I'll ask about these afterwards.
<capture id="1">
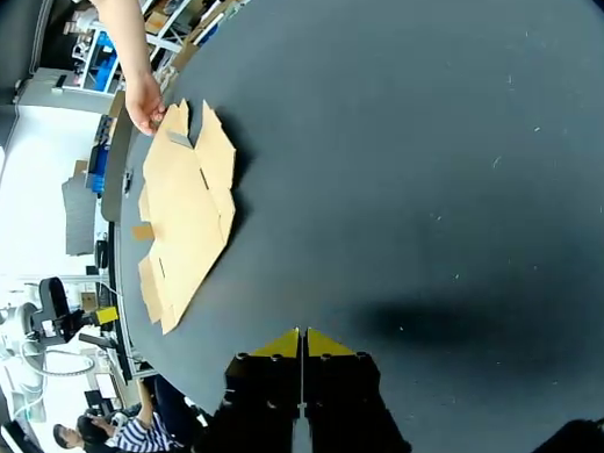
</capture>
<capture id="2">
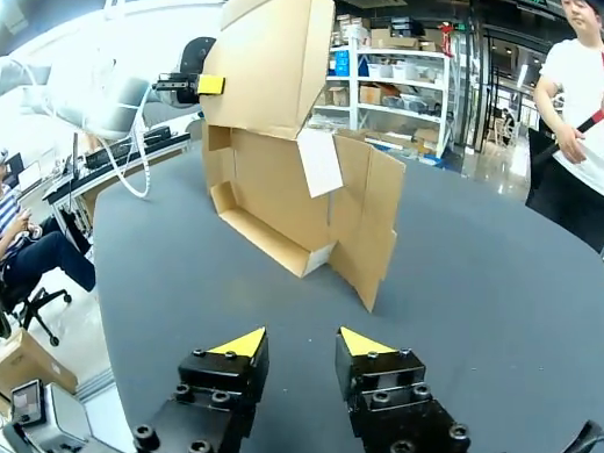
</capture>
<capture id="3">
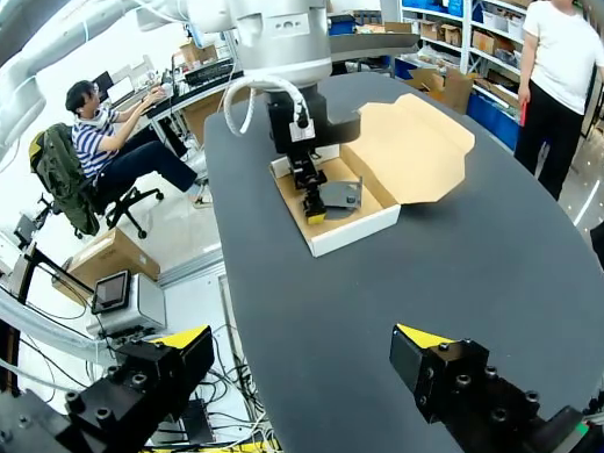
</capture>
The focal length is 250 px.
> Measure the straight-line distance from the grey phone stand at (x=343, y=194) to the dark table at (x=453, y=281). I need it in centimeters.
21.7 cm
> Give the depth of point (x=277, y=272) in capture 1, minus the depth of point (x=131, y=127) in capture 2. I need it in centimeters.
-19.8 cm
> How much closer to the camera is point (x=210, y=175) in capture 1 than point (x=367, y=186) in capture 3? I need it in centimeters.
13.0 cm
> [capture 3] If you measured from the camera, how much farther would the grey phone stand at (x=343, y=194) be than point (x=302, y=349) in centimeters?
12.4 cm
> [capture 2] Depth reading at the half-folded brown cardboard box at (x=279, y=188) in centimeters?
27.9 cm
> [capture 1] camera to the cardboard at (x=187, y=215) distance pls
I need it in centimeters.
31.0 cm
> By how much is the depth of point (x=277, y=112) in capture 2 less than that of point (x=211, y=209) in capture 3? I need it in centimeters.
138.4 cm
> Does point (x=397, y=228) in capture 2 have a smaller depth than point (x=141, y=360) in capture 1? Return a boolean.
True
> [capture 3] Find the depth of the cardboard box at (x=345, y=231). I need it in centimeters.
33.1 cm
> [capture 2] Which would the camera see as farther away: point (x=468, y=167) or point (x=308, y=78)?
Point (x=468, y=167)
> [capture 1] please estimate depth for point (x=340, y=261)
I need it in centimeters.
16.0 cm
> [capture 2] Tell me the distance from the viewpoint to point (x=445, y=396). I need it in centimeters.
12.2 cm
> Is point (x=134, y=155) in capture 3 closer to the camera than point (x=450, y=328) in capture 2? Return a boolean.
False
